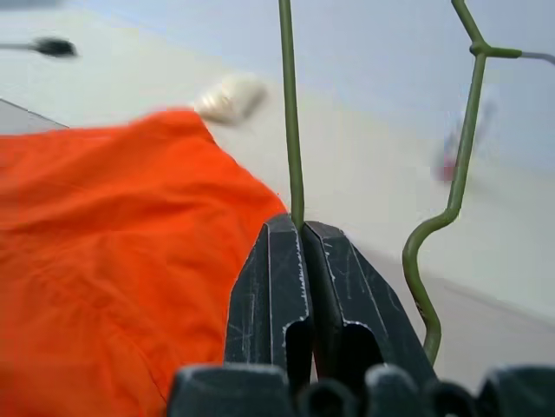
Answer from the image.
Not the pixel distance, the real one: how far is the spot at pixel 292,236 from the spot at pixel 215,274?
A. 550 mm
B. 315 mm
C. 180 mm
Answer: C. 180 mm
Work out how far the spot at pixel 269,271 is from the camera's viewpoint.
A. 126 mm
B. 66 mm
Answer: B. 66 mm
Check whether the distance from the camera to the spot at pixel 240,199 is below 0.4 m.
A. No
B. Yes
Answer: B. Yes
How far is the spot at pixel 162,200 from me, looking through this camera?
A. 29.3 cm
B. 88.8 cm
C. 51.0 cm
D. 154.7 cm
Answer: A. 29.3 cm
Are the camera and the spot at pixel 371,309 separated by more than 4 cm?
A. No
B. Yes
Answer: B. Yes
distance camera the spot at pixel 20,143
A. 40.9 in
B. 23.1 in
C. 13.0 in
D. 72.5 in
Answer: C. 13.0 in
